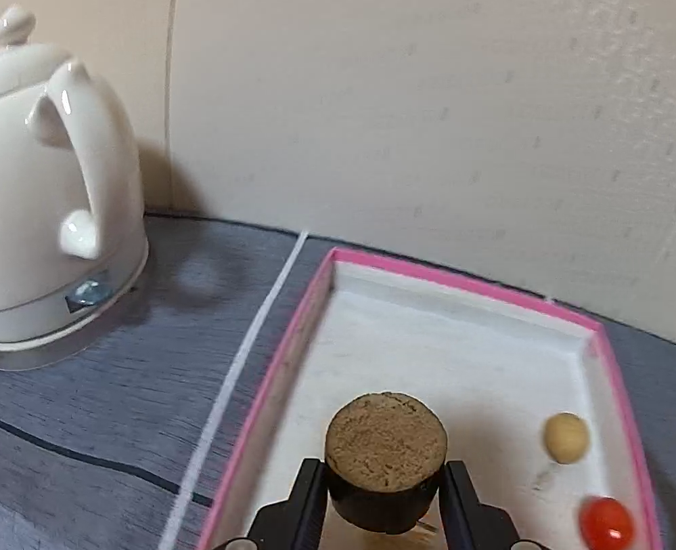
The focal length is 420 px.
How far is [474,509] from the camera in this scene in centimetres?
8.0

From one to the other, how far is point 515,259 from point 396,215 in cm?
9.7

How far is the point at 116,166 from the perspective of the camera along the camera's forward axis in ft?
0.474

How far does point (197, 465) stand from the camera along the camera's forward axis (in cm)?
16.0

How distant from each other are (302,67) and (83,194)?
0.512 ft

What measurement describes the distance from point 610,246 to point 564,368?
108 millimetres

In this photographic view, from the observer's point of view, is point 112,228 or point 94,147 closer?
point 94,147

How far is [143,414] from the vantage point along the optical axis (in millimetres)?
180

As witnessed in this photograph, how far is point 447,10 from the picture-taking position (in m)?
0.213

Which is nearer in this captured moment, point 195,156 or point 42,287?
point 42,287

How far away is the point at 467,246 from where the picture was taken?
0.300 meters

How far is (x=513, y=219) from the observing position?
0.280 metres

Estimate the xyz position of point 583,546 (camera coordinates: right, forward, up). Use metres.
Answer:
(0.117, 0.141, -0.125)

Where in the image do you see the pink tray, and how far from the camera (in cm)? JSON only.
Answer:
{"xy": [284, 357], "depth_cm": 19.3}

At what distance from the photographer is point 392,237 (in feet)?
1.013

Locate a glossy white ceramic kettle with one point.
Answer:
(30, 194)

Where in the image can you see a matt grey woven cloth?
(13, 499)

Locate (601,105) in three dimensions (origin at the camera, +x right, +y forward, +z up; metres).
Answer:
(0.165, 0.217, 0.122)

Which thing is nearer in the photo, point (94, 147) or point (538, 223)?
point (94, 147)

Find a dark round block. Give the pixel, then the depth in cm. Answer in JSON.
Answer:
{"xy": [386, 465], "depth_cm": 9.8}

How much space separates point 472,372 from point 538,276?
0.391 feet
